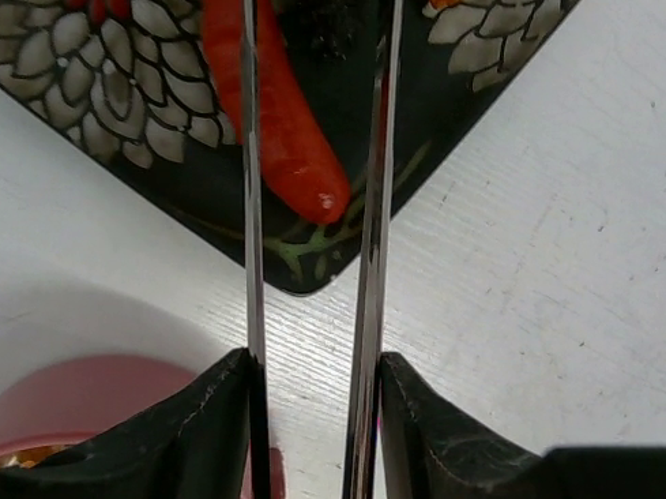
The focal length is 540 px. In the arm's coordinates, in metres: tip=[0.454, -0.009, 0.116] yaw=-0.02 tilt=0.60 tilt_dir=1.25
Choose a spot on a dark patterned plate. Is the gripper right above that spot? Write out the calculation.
Dark patterned plate: at (97, 48)
Where the gripper would land: (286, 288)
Error right in the picture ≈ -0.065 m
Error up in the picture ≈ 0.090 m
Picture right, in the arm's axes = (cos(yaw), sin(yaw)) = (cos(-0.02), sin(-0.02)) = (1.000, -0.020)
Picture up, in the arm's axes = (-sin(yaw), cos(yaw)) = (0.020, 1.000)
Move = error right · picture right + error up · picture up = -0.065 · (1.000, -0.020) + 0.090 · (0.020, 1.000) = (-0.063, 0.091) m
Target = tip + move = (0.454, -0.009) + (-0.063, 0.091) = (0.391, 0.082) m
Length of the move = √((-0.063)² + 0.091²) = 0.111 m
Lined up (within 0.02 m)? 0.111 ≥ 0.02, so no
